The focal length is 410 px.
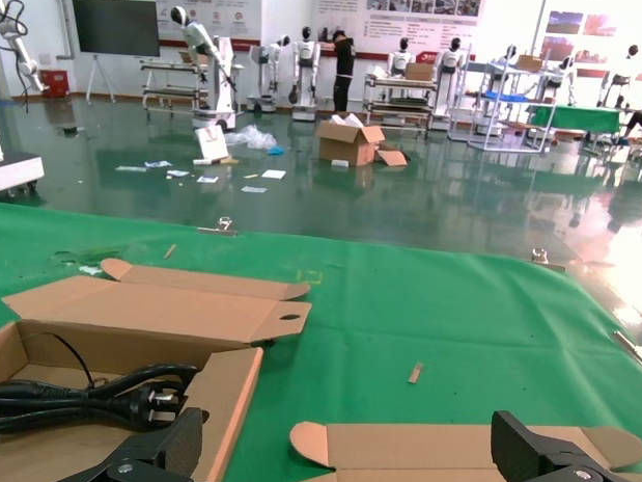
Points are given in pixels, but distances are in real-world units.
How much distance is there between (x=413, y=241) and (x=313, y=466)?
8.077 ft

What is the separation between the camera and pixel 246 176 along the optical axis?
12.086 ft

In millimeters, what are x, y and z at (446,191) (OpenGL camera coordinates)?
(1120, 440, -3629)

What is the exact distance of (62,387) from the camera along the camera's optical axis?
0.353 metres

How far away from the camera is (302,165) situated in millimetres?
4066

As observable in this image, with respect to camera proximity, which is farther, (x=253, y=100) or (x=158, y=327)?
(x=253, y=100)

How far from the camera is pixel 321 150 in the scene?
437.7 cm

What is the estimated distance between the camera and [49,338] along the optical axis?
0.399 m

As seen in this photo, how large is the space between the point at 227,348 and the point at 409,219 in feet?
9.051

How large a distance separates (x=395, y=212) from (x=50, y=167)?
294.4 cm

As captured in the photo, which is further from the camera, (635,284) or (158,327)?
(635,284)

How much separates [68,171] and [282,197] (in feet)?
6.036

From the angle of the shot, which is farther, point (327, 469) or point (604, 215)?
point (604, 215)

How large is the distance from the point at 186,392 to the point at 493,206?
3400 millimetres

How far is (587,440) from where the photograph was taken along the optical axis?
0.364m

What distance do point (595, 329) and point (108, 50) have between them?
21.378 ft

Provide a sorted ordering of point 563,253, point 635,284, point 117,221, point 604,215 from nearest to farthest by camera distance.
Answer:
point 117,221
point 635,284
point 563,253
point 604,215

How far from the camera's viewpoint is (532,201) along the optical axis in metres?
3.518

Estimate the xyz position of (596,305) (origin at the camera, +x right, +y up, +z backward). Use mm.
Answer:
(401, -94, -581)

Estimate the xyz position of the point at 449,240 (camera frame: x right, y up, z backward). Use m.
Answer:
(0.872, 0.004, -2.754)

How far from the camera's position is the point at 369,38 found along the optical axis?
5.462m

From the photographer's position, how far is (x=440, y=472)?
1.061ft

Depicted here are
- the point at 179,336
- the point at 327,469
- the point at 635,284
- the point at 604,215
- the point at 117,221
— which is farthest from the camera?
the point at 604,215
